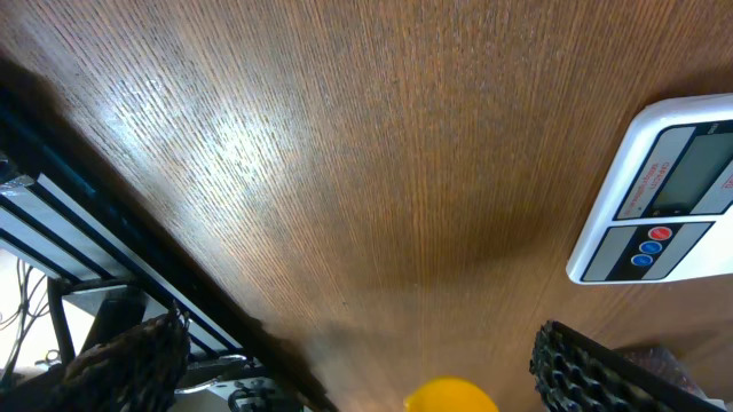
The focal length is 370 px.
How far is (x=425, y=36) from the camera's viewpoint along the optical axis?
0.140 m

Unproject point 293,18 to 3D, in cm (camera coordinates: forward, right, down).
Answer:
(13.2, -2.6, -6.7)

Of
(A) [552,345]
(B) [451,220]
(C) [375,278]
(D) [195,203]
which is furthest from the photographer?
(C) [375,278]

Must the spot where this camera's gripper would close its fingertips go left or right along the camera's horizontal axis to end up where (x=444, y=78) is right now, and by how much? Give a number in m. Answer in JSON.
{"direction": "right", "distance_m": 0.033}

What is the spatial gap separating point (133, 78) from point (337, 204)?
0.111 metres

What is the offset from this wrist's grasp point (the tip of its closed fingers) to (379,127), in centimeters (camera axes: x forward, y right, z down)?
(7.6, 0.7, -7.0)

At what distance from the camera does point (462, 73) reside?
0.502ft

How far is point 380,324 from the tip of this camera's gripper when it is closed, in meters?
0.251

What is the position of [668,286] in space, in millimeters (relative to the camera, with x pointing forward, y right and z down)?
(319, 261, 70)

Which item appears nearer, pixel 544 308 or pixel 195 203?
pixel 195 203

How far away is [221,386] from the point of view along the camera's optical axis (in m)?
0.352

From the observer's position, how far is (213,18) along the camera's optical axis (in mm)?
131

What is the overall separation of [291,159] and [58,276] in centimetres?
15.7

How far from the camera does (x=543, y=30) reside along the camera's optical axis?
141 millimetres

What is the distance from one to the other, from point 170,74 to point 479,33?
0.397ft

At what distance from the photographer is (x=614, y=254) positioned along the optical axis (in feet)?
0.785

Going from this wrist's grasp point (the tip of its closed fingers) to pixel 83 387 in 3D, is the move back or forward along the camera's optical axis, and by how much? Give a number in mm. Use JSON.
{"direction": "back", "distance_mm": 34}

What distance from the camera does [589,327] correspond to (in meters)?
0.379

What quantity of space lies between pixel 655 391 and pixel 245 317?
0.965 ft

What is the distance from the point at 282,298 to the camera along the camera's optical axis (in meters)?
0.288

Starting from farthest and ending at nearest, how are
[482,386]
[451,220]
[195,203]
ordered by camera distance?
[482,386]
[451,220]
[195,203]

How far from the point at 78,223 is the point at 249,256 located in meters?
0.092

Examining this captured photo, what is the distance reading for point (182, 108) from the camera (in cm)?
15.7

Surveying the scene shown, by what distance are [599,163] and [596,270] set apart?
95mm

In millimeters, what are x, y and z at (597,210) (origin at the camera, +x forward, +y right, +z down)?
(214, 133, 2)

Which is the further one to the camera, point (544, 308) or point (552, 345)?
point (544, 308)

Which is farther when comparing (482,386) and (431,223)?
(482,386)
